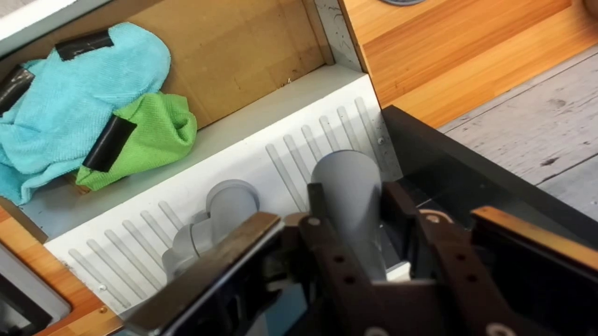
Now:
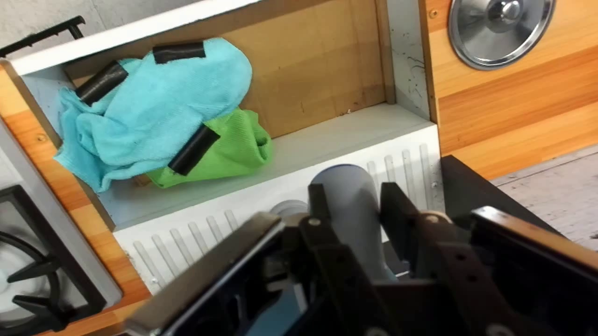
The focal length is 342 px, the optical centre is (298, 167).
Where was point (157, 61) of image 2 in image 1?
[63, 58]
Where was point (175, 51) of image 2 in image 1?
[79, 44]
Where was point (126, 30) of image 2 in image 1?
[0, 23]
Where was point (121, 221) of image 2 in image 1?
[55, 231]
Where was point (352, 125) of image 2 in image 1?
[289, 93]
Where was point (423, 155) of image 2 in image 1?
[361, 109]
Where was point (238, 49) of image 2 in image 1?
[149, 31]
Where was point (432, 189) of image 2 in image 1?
[380, 146]
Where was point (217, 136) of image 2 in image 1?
[133, 125]
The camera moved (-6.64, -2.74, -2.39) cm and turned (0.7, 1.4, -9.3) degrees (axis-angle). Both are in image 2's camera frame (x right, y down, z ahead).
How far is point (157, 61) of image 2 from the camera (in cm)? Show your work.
Same point in image 1: (63, 58)
Lens distortion: small
Without the rotation = (63, 58) rotated by (-0.7, -1.4, 9.3) degrees = (72, 23)
Disparity in x = 72 - 157 = -85 px
Pixels from centre = 72 - 298 = -226 px
Depth = (focal length * move right - pixels from centre * move ahead) / disparity = (342 * (-6.64) - (-226) * (-2.39)) / (-85) = (-2270.88 - 540.14) / (-85) = -2811.02 / (-85) = 33.1 cm
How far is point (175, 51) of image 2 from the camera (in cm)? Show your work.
Same point in image 1: (79, 44)
Lens distortion: small
Without the rotation = (79, 44) rotated by (-0.7, -1.4, 9.3) degrees = (91, 12)
Disparity in x = 91 - 175 = -84 px
Pixels from centre = 91 - 298 = -207 px
Depth = (focal length * move right - pixels from centre * move ahead) / disparity = (342 * (-6.64) - (-207) * (-2.39)) / (-84) = (-2270.88 - 494.73) / (-84) = -2765.61 / (-84) = 32.9 cm
